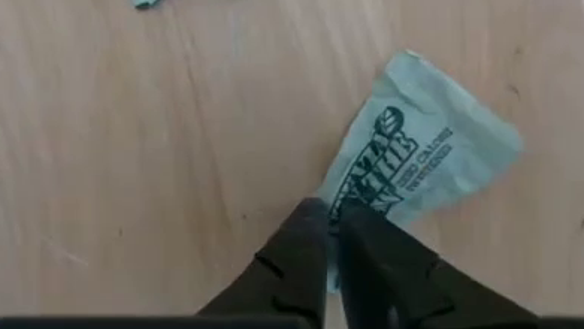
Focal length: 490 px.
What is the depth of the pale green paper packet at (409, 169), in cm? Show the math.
Physical span ≈ 3.0 cm
Edges: (351, 126), (452, 202)
Span in pixels = √((452 - 351)² + (202 - 126)²) = 126 px
Depth = focal length × physical span / span in pixels = 490 × 3.0 / 126 = 11.7 cm
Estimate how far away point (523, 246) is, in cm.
11.6
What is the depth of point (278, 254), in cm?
7.6
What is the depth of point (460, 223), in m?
0.114
